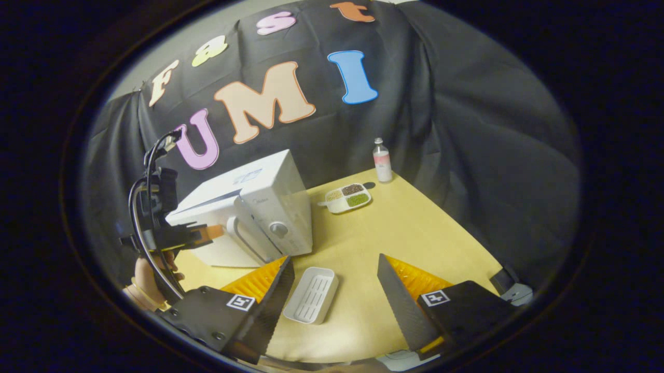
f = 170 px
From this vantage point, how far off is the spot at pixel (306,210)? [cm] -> 51.9
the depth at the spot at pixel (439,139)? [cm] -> 71.7
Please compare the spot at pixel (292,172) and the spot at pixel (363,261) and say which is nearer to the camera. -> spot at pixel (363,261)
